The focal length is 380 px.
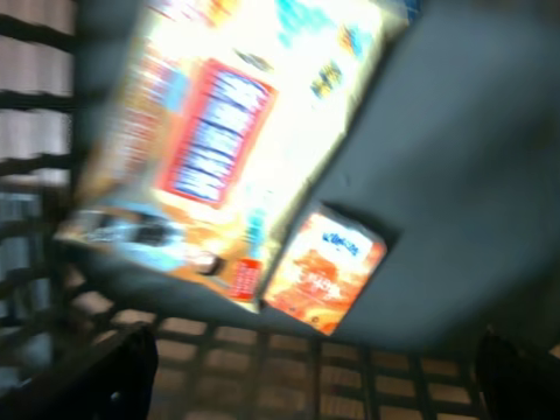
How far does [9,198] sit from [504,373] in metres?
0.243

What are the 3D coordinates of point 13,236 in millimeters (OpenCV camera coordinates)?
(-149, 15, 225)

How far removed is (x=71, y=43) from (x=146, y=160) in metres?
0.087

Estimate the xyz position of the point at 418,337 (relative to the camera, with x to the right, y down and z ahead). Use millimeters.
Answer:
(103, 95, 272)

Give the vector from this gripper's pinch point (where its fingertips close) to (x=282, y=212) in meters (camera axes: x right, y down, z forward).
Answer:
(-0.006, -0.032, 0.140)

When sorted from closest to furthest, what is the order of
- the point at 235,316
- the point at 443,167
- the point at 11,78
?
1. the point at 11,78
2. the point at 443,167
3. the point at 235,316

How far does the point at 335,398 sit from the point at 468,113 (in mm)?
198

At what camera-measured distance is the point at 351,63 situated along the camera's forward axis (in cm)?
19.9

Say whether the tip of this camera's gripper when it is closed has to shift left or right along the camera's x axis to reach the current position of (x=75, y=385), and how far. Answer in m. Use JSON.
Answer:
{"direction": "left", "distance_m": 0.044}

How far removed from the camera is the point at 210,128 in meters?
0.209

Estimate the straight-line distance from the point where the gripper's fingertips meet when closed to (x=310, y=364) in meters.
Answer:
0.170

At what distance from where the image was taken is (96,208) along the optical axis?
9.09 inches

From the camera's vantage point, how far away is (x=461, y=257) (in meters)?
0.255

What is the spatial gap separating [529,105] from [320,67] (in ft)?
0.466

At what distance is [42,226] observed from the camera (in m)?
0.243

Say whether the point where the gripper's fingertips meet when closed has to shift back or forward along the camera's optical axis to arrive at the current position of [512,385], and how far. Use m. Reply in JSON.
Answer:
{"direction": "back", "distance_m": 0.019}

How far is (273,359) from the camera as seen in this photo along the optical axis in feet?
0.824

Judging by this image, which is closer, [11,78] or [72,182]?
[11,78]

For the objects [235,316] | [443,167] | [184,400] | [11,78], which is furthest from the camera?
[235,316]

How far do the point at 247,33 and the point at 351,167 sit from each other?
10.5 centimetres

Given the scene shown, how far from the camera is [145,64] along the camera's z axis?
0.188m

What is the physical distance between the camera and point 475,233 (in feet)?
0.822

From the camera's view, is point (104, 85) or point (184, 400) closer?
point (184, 400)

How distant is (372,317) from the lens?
0.885 feet

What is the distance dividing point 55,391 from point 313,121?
6.96 inches

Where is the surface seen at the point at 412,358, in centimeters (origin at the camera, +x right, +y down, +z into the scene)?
(9.5, 10.6, 26.2)

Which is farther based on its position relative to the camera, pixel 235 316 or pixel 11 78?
pixel 235 316
